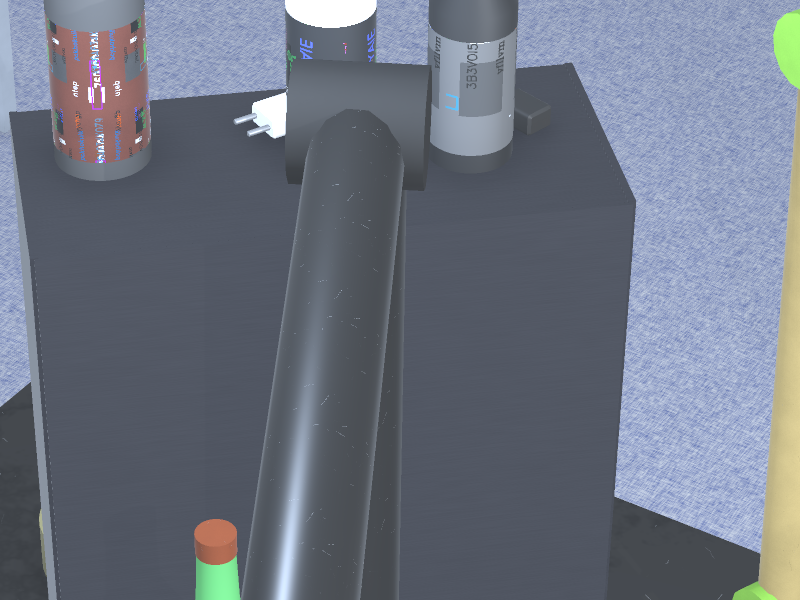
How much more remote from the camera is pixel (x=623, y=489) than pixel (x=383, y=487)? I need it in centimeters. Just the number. 192
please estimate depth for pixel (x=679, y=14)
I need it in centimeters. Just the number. 489
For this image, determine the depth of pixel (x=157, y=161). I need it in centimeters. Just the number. 199
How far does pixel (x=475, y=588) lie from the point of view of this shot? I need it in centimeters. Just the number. 214
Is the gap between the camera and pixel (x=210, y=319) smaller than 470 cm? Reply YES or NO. YES
